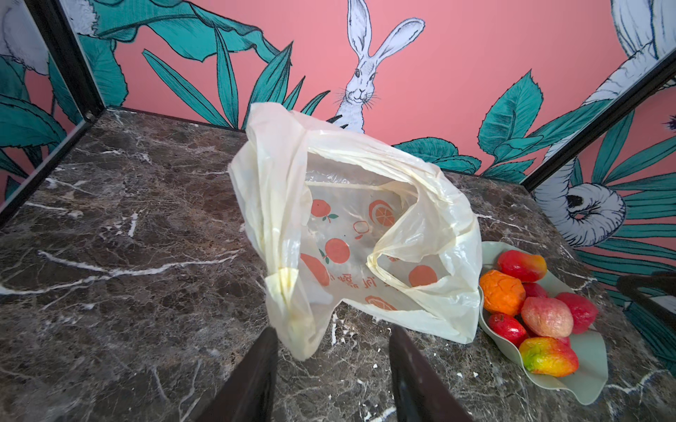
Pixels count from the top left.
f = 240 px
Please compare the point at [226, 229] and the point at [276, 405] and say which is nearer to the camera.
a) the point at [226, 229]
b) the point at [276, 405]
b
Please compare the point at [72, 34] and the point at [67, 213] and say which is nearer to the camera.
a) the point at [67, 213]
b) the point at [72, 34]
a
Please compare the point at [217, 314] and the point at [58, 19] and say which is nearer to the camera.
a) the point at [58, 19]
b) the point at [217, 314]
b
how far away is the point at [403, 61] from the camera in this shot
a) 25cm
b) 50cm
b
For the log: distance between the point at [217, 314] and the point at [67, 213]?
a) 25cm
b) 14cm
a
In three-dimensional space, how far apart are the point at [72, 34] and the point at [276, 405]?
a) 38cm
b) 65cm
b
